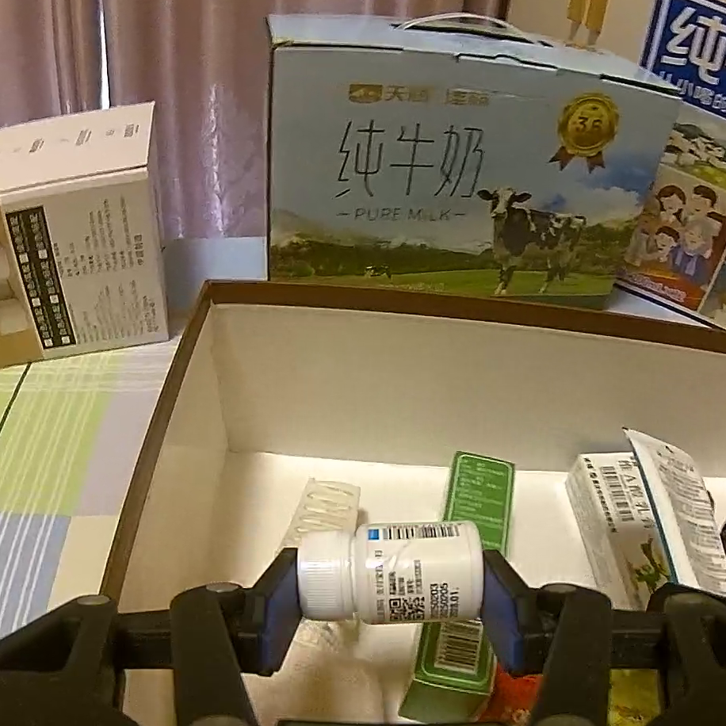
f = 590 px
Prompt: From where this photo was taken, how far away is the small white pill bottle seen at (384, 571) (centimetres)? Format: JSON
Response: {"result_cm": 13.9}

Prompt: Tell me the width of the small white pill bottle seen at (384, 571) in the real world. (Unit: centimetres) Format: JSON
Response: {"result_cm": 2.5}

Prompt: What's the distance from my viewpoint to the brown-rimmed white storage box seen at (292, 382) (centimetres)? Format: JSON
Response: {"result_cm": 29.3}

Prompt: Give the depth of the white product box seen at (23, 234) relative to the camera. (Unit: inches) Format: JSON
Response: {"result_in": 11.5}

